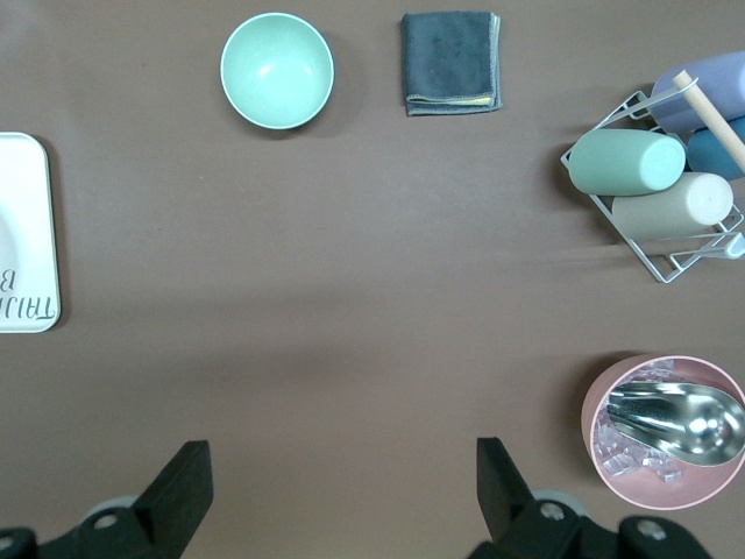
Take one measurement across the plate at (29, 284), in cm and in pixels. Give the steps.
True span ~ 26.3 cm
Edge pixels: (30, 136), (30, 332)
Span in pixels = 332 - 136 = 196 px
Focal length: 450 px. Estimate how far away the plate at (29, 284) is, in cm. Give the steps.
Distance = focal length * true span / span in pixels = 450 * 26.3 / 196 = 60.4 cm
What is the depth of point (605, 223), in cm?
60.9
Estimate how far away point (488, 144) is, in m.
0.597
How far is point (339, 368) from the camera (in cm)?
62.8
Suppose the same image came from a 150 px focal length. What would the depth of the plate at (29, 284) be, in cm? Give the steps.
Distance = focal length * true span / span in pixels = 150 * 26.3 / 196 = 20.1 cm
